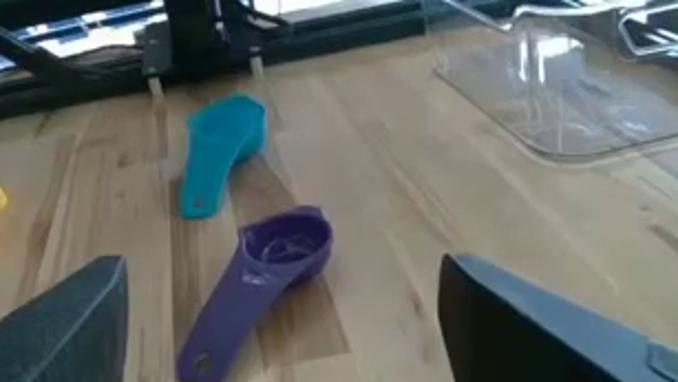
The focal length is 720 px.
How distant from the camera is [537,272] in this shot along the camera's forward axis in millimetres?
399

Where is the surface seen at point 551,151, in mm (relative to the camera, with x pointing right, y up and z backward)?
(141, 28, -514)

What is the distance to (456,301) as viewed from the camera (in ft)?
0.345

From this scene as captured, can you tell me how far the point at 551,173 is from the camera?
1.606ft

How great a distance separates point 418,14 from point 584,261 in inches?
17.69

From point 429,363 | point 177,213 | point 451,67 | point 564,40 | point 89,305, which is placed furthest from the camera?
point 451,67

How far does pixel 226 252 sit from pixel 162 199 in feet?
0.313

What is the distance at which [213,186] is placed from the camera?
1.624ft

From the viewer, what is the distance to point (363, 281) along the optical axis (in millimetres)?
406

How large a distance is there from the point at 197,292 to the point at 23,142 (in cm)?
32.8

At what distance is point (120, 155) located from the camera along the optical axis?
0.585 meters

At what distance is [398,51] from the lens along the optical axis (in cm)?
74.0

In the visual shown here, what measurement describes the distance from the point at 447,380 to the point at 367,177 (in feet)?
0.655

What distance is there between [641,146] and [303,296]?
0.261 metres

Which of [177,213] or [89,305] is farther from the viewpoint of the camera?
[177,213]

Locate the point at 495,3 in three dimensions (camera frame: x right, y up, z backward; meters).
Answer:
(0.167, 0.205, -0.807)

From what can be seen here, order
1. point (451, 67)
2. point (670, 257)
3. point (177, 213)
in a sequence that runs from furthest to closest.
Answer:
1. point (451, 67)
2. point (177, 213)
3. point (670, 257)

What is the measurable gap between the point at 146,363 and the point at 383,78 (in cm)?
39.9

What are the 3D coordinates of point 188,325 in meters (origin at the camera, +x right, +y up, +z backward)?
(-0.082, -0.073, -0.385)

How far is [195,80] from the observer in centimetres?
73.4

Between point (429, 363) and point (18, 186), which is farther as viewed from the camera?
point (18, 186)

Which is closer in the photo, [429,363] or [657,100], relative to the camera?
[429,363]

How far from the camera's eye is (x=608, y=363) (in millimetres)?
76
